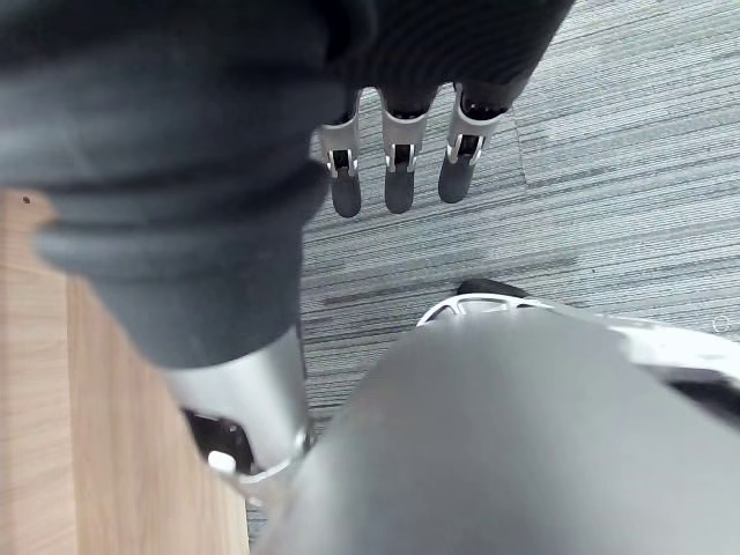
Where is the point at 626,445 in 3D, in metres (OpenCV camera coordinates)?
(0.062, 0.036, 0.082)

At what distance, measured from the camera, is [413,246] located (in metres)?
0.632

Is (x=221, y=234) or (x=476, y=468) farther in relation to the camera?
(x=476, y=468)

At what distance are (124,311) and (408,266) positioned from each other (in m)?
0.587

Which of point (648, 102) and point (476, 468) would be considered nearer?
point (476, 468)

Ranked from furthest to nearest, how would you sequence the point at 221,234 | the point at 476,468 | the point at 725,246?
the point at 725,246 > the point at 476,468 > the point at 221,234

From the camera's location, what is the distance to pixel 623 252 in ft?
1.774

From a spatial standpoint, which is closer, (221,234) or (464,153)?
(221,234)

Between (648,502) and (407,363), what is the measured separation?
0.063 m

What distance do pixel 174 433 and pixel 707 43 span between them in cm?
110.5

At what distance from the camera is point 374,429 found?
89 mm

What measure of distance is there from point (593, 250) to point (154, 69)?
0.644 metres

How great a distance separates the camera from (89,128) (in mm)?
45

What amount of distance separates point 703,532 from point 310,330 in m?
0.642

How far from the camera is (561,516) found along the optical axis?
6.7 centimetres

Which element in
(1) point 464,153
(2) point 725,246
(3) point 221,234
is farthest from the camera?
(2) point 725,246

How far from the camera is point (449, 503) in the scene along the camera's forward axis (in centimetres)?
7.0

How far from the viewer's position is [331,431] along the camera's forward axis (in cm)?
9.6

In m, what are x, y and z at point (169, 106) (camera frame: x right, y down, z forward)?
(-0.024, -0.023, 0.045)

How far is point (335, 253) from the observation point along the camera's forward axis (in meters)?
0.677

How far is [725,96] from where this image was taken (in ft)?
1.683

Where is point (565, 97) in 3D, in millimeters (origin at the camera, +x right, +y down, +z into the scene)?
(340, -317, 579)

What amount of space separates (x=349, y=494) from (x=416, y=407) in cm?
2.8
